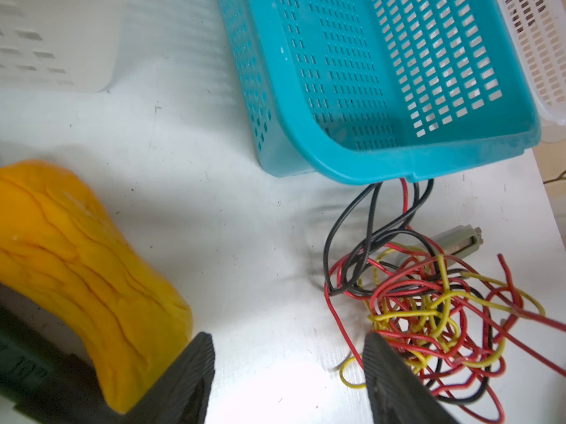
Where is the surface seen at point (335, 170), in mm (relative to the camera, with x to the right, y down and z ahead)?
(20, -15, 90)

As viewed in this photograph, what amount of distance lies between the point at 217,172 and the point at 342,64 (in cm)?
18.7

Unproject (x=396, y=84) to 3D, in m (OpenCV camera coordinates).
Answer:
(0.136, -0.144, 0.280)

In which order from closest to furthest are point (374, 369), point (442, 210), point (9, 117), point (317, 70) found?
point (374, 369), point (9, 117), point (317, 70), point (442, 210)

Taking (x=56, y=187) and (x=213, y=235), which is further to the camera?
(x=213, y=235)

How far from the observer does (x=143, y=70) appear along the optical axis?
0.171 metres

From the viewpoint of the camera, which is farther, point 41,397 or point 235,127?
point 235,127

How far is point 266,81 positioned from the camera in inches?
3.45

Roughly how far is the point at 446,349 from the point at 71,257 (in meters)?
0.207

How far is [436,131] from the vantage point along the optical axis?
254 mm

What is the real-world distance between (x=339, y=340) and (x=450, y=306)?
0.286 ft

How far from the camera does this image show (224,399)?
151 millimetres

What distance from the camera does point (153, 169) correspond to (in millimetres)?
161

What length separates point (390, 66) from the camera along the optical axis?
0.926ft

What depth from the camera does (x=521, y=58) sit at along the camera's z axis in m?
0.212

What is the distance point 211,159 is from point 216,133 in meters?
0.021

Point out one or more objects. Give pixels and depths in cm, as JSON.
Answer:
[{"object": "orange-yellow wrinkled grip", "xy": [72, 264], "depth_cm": 10.1}]

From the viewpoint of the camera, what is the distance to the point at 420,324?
154 millimetres
